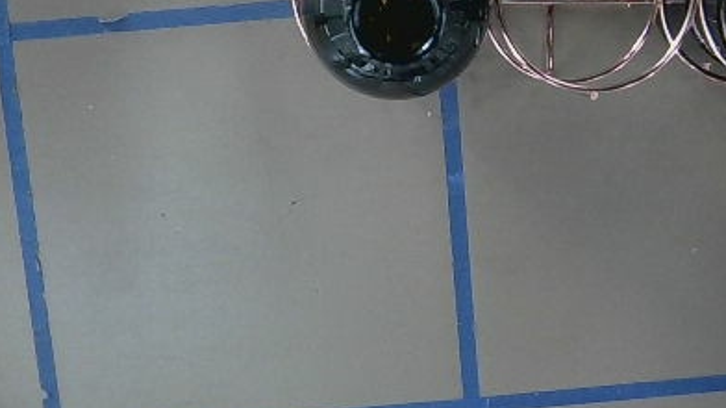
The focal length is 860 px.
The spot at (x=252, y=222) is 0 mm above the table.
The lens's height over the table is 482 mm.
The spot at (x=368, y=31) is 255 mm above the table.
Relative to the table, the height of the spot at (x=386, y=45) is 255 mm.
